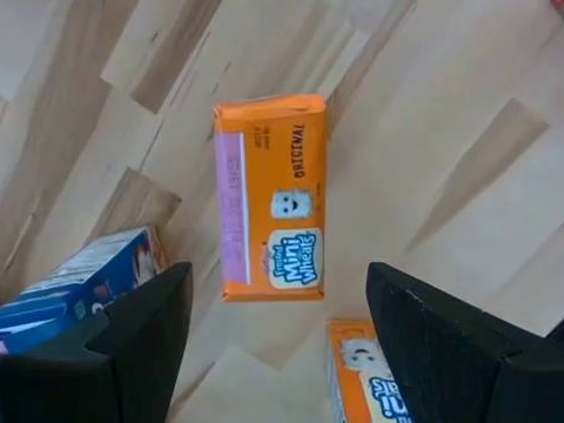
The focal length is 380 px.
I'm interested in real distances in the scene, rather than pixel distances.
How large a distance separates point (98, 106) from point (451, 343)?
250 mm

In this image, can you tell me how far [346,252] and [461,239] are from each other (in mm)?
79

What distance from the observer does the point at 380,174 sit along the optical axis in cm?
25.9

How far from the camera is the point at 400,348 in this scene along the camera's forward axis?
0.089 meters

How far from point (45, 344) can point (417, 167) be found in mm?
243

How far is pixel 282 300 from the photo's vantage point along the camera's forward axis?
143mm

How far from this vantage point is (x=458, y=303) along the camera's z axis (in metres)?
0.082

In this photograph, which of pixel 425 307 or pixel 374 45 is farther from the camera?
pixel 374 45

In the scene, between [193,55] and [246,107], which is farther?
[193,55]

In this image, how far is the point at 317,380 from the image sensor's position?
299 millimetres

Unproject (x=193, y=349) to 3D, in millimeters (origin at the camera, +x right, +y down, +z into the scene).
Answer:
(-70, 108, 291)

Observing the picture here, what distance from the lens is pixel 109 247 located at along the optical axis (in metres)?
0.220

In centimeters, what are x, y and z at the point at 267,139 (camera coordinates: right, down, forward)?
(-0.5, -2.4, 12.6)

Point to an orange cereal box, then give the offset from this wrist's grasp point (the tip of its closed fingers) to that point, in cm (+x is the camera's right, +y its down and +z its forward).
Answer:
(272,196), offset (-0.4, -2.5, 2.1)

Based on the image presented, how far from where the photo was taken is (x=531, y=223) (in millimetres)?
270

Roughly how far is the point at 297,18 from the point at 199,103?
8.1 centimetres

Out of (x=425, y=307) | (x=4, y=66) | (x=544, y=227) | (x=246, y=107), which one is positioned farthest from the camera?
(x=544, y=227)

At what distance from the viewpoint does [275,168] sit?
0.128 meters
